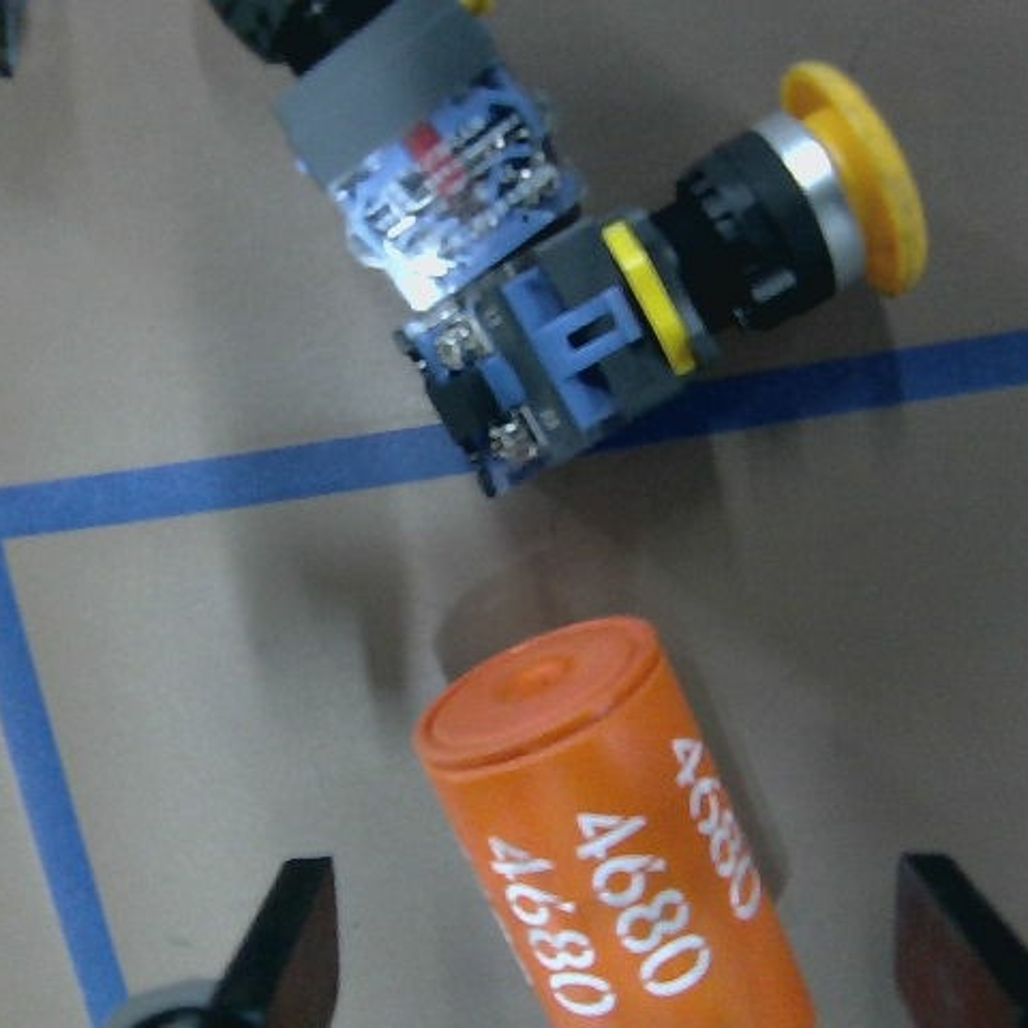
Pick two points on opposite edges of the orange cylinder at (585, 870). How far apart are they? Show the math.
Real span ≈ 4.2 cm
Edges: (497, 911), (729, 805)
Span in pixels = √((729 - 497)² + (911 - 805)²) = 255 px
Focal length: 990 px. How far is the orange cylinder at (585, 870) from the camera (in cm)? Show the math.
Distance = focal length × real span / span in pixels = 990 × 4.2 / 255 = 16.3 cm
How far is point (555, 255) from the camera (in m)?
0.142
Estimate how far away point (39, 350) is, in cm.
17.9
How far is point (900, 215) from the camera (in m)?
0.141
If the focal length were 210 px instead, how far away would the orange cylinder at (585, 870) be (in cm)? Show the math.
Distance = focal length × real span / span in pixels = 210 × 4.2 / 255 = 3.5 cm
